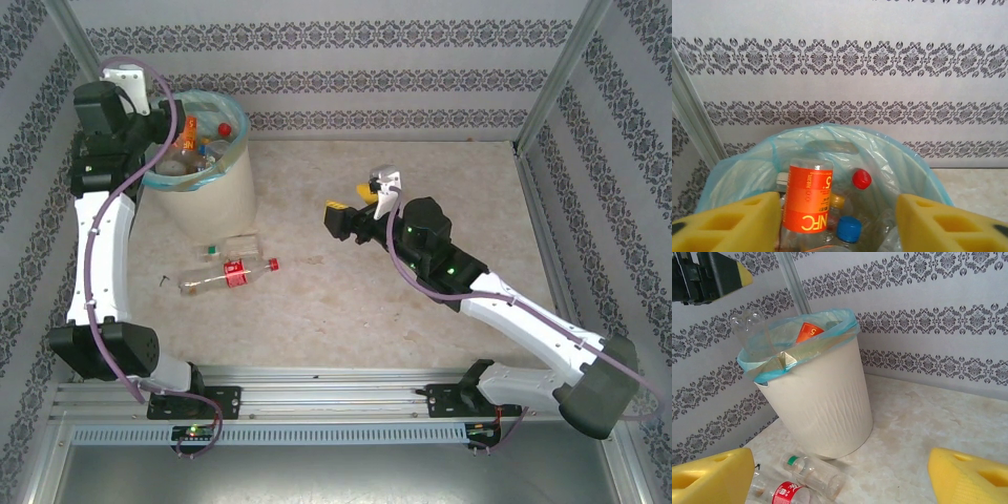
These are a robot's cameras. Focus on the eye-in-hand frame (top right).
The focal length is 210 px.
Should the arm shift up or down, in the image from its camera, to be aimed at the blue cap @ (849, 229)?
Answer:
Down
The blue cap @ (849, 229): left or right of the hand?
Answer:
Right
Test item: indicate whether the red cap @ (861, 179) is located left or right of the gripper.
Answer:
Right
how far ahead along the gripper direction is the red cap @ (861, 179)
Answer:
7 inches
